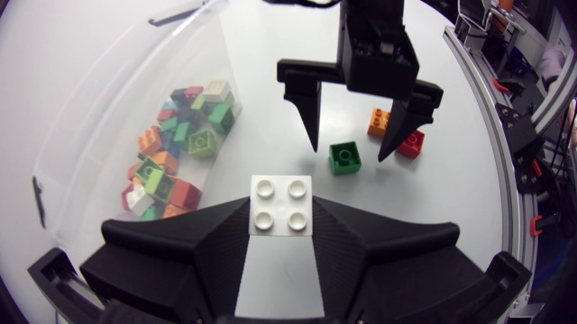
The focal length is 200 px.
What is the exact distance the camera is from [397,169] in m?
0.223

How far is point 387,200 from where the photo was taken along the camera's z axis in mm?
208

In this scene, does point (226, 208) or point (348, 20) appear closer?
point (226, 208)

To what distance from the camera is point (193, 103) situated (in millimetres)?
198

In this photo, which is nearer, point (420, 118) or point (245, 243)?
point (245, 243)

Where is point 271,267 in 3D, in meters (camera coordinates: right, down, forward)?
(-0.009, 0.131, 0.194)

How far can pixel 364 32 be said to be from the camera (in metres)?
0.108

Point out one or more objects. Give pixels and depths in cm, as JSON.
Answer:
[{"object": "white duplo brick", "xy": [280, 203], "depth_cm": 10.2}, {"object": "green brick", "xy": [343, 157], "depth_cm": 23.2}]

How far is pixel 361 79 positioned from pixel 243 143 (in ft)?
0.657

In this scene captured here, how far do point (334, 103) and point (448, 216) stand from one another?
0.743ft

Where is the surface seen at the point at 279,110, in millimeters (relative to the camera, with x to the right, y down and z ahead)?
(-1, -54, 300)

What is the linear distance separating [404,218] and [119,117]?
0.282 metres

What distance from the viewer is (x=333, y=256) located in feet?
0.210

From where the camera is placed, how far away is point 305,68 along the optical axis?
0.170m

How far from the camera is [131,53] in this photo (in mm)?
229

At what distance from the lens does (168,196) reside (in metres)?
0.185

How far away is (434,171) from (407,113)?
11.7cm

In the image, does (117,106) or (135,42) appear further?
(135,42)
